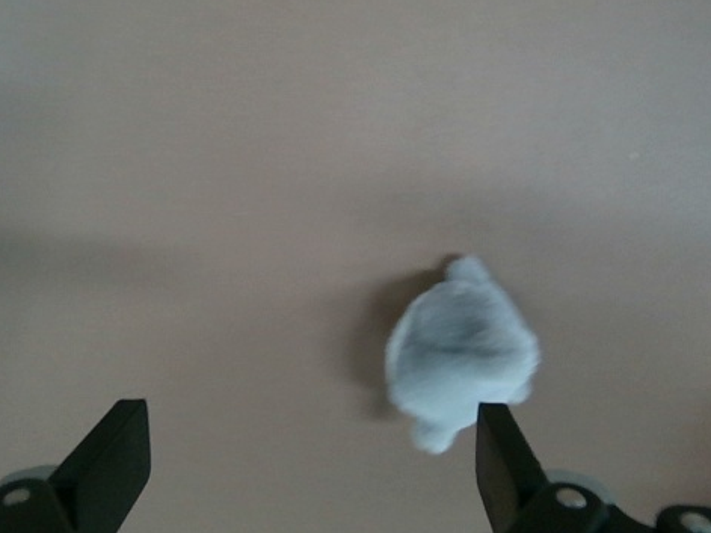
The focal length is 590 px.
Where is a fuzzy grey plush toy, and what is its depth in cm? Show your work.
Pixel: (462, 349)
Edge pixels: (390, 393), (518, 312)
Apparent size = √((518 − 390)² + (393 − 312)²) = 151 px
Real size ≈ 8.9 cm
Distance = focal length × real size / apparent size = 590 × 8.9 / 151 = 34.8 cm
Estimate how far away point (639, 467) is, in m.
0.446
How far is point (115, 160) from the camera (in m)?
0.325
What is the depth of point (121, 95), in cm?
32.0
